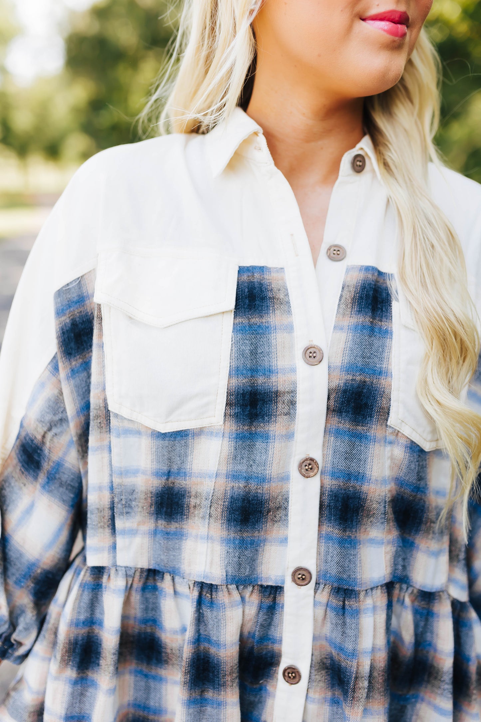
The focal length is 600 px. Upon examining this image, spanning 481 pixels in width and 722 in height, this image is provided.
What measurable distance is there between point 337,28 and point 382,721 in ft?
4.48

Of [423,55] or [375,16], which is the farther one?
[423,55]

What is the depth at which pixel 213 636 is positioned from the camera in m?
1.18

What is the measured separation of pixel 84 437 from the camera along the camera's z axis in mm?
1247

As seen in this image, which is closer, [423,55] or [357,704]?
[357,704]

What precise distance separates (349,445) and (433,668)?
1.72ft

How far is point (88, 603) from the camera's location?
1226 mm

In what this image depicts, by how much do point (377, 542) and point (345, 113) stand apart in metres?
0.95

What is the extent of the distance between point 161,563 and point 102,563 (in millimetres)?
124

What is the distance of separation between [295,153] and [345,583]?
3.09 feet

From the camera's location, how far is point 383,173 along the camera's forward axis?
52.9 inches

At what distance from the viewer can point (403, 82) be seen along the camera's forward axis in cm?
146

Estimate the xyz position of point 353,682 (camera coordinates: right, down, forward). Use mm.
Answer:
(221, 629, 1165)

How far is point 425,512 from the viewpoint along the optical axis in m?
1.25

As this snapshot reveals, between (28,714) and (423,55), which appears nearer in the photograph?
(28,714)

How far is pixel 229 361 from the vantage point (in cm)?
116

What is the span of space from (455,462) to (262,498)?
1.26 feet

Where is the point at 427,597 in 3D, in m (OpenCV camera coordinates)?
(0.40, 0.50, 1.26)

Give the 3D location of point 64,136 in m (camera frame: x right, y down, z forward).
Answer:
(-6.48, -8.26, 21.94)

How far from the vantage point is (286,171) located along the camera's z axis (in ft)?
4.46

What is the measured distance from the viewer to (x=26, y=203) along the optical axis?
2455 cm
